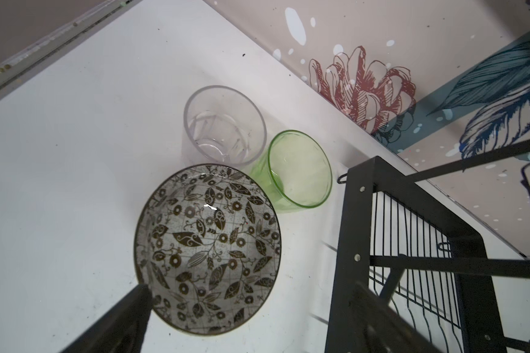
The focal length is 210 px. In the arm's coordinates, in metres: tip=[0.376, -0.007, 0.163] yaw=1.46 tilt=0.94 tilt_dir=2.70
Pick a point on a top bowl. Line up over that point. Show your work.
Top bowl: at (207, 249)
Where the gripper would land: (197, 282)
Error right in the picture ≈ 0.009 m
Error up in the picture ≈ 0.026 m
Picture right, in the arm's axes = (cos(yaw), sin(yaw)) = (cos(1.46), sin(1.46)) = (0.111, 0.994)
Picture up, in the arm's axes = (-sin(yaw), cos(yaw)) = (-0.994, 0.111)
Move = error right × picture right + error up × picture up = 0.009 × (0.111, 0.994) + 0.026 × (-0.994, 0.111) = (-0.025, 0.012) m
Goal = tip + move = (0.376, -0.007) + (-0.025, 0.012) = (0.351, 0.005) m
Length of the move = √((-0.025)² + 0.012²) = 0.028 m
Lined up already (within 0.02 m)? 0.028 ≥ 0.02, so no
